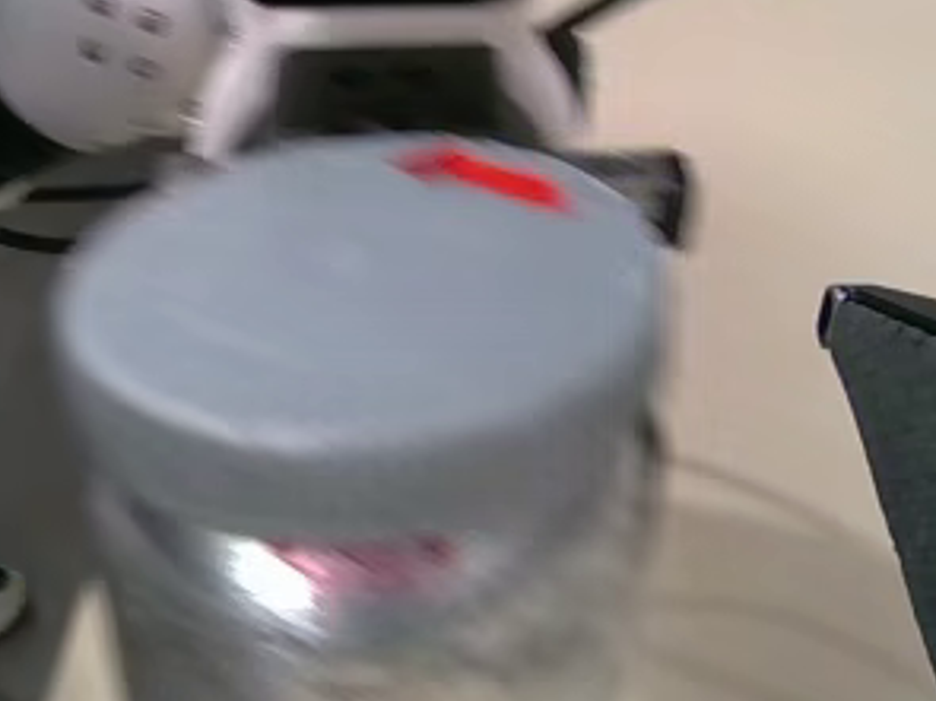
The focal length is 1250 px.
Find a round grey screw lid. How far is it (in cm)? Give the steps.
Pixel: (382, 334)
Edges: (61, 364), (658, 314)
Size in pixels = sqrt((658 - 61)^2 + (364 - 314)^2) = 599 px
Actual size: about 4.4 cm
Depth = focal length * actual size / size in pixels = 1250 * 4.4 / 599 = 9.2 cm
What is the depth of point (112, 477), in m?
0.091
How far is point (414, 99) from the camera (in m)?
0.175
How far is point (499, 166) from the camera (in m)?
0.109
